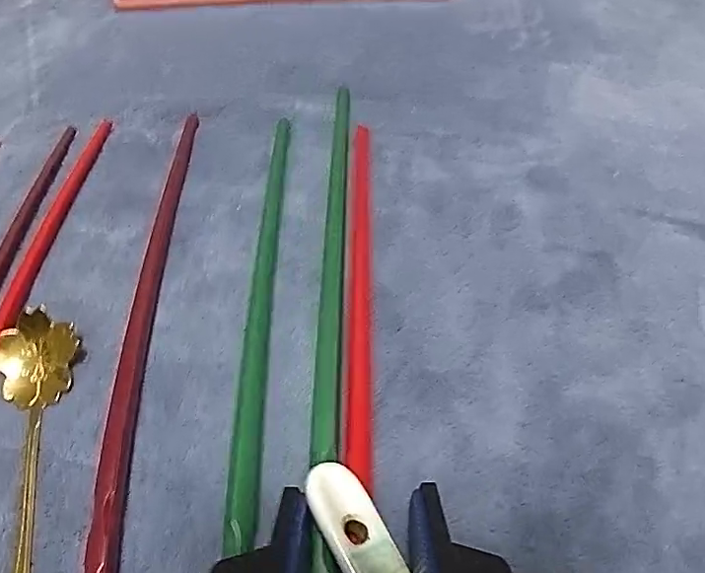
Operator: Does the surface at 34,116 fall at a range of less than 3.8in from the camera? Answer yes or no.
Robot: No
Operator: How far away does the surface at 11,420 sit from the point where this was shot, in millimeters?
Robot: 149mm or so.
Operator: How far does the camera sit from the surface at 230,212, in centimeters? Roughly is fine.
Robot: Roughly 19cm.
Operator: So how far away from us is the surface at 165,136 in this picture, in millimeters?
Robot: It's about 218mm away.
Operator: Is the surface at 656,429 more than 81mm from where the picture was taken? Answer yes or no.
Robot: Yes
